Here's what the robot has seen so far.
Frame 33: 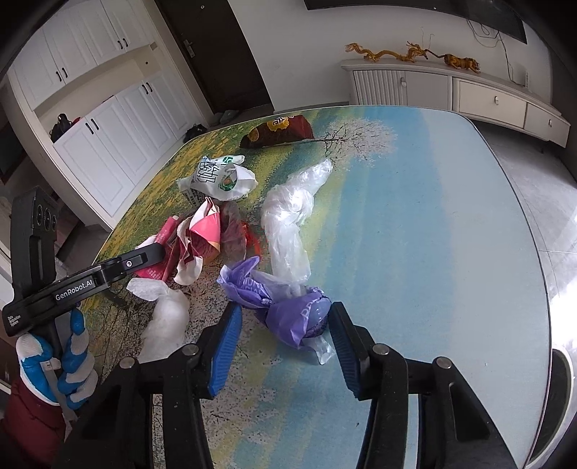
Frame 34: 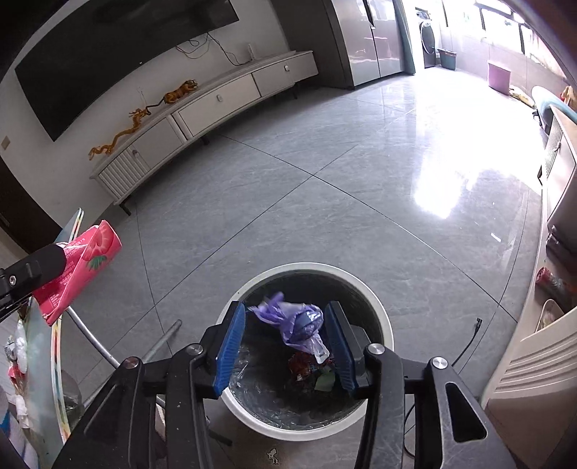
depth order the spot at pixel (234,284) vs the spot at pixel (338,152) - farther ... the spot at pixel (338,152)
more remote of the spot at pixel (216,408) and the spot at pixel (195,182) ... the spot at pixel (195,182)
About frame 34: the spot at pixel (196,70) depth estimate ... 1.131 metres
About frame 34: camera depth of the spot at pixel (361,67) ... 1.217 metres
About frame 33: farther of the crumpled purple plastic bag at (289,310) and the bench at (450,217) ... the bench
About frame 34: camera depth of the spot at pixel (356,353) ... 0.075 metres
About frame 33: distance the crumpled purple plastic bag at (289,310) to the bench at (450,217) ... 0.146 metres
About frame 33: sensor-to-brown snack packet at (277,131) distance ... 0.254 metres
